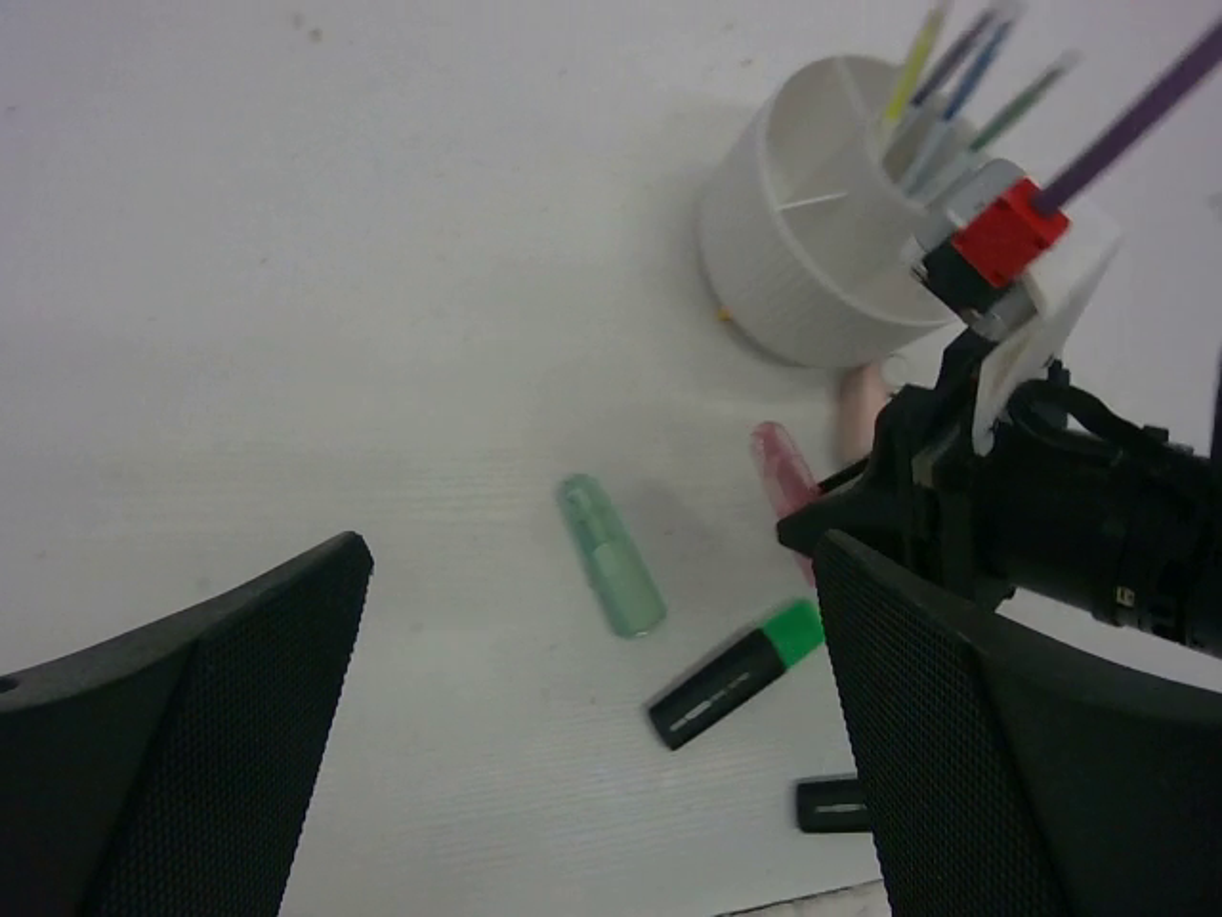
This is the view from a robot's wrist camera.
To fit around the mint marker at column 611, row 556, the fingers should spread 2.8 cm.
At full length, the mint marker at column 611, row 556 measures close to 8.5 cm.
